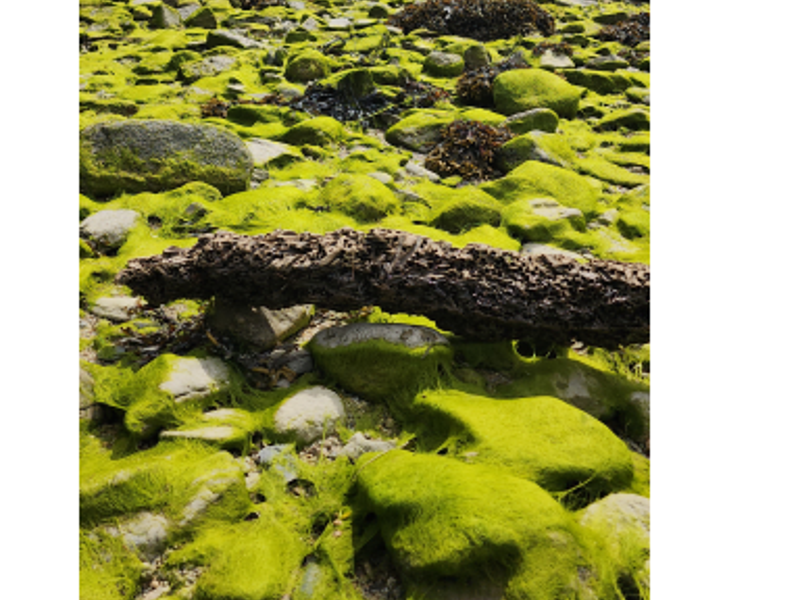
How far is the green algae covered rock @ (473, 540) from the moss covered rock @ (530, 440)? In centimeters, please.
It comes to 22.5 centimeters.
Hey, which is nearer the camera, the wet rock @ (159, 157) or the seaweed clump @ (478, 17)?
Looks like the wet rock.
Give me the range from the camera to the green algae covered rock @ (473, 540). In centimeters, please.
About 115.1 centimeters from the camera.
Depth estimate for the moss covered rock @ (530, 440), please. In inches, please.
Depth: 52.8 inches.
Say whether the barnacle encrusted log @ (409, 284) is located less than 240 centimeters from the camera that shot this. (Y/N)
Y.
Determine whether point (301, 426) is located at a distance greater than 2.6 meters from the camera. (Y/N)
N.
